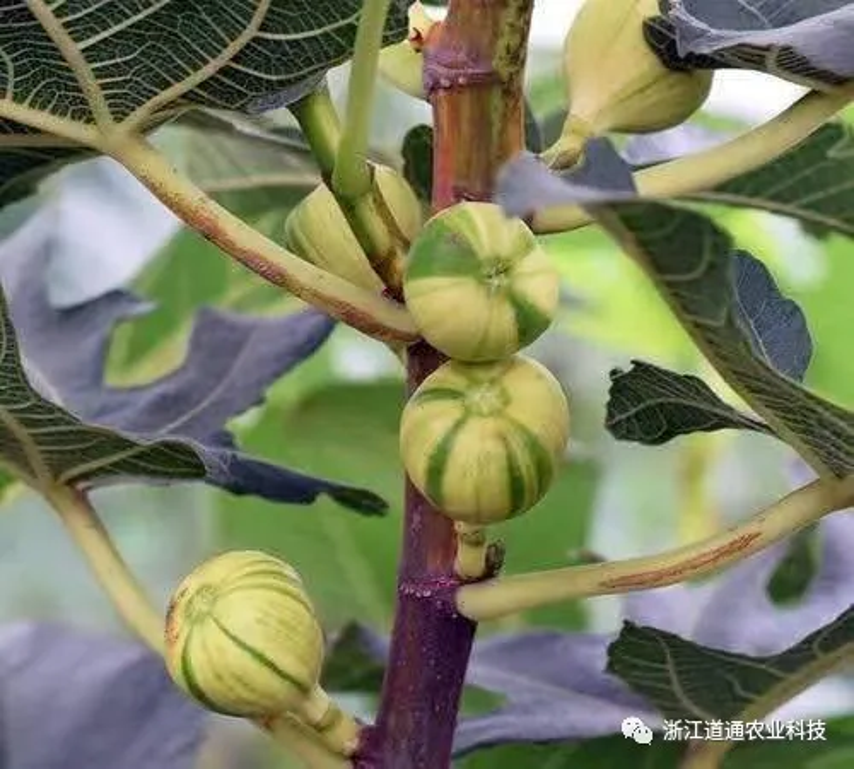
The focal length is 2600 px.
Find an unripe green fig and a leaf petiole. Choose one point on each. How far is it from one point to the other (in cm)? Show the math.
Unripe green fig: at (485, 438), depth ~ 53.4 cm
Leaf petiole: at (108, 564), depth ~ 65.6 cm
Difference across the image ~ 9.9 cm
Depth difference = 65.6 - 53.4 = 12.2 cm
Total distance = sqrt(difference across the image**2 + depth difference**2) = sqrt(9.9**2 + 12.2**2) = 15.7 cm
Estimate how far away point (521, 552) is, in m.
0.908
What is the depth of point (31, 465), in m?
0.665
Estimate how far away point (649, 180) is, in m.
0.567
